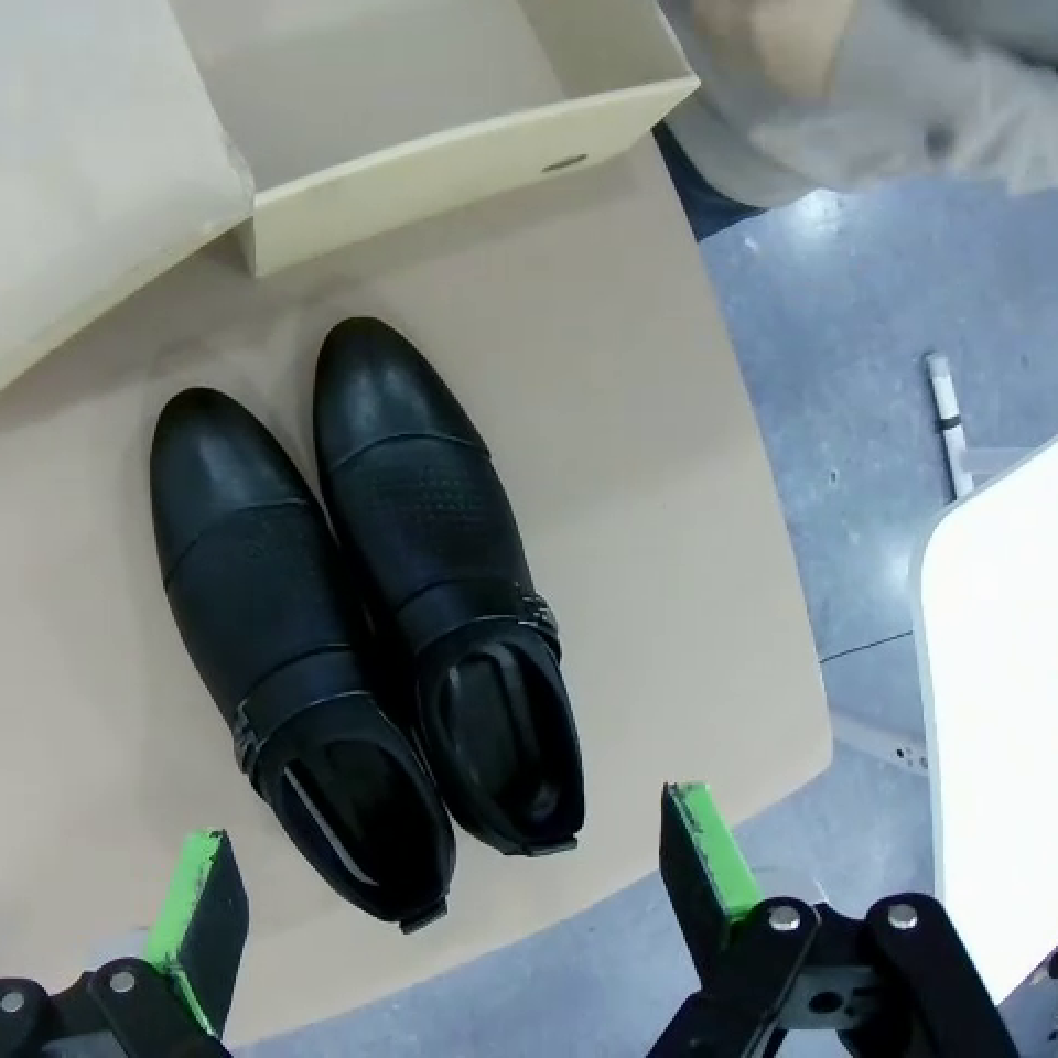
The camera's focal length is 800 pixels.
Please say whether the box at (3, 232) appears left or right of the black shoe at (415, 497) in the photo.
Left
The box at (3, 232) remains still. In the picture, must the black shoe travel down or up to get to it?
Up
